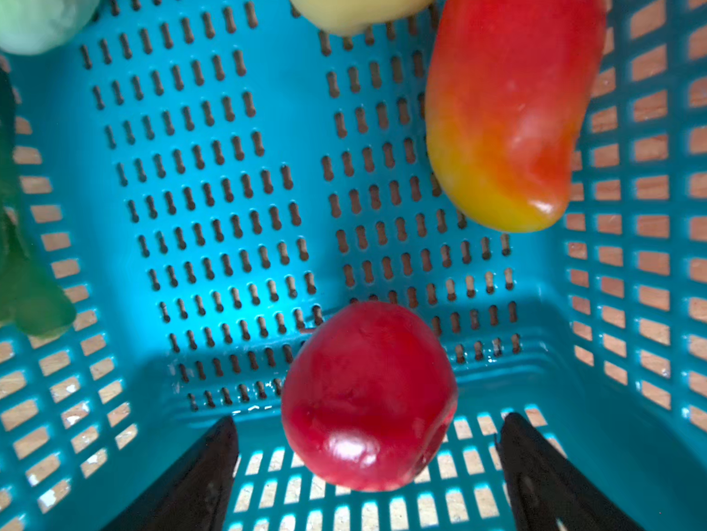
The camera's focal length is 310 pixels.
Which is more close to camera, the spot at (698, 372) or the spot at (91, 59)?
the spot at (698, 372)
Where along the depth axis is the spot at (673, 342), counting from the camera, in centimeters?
roughly 8.8 centimetres
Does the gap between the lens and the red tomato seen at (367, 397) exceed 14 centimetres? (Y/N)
N
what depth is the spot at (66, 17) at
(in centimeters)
roughly 10.5 centimetres
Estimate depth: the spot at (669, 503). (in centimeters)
roughly 9.0 centimetres
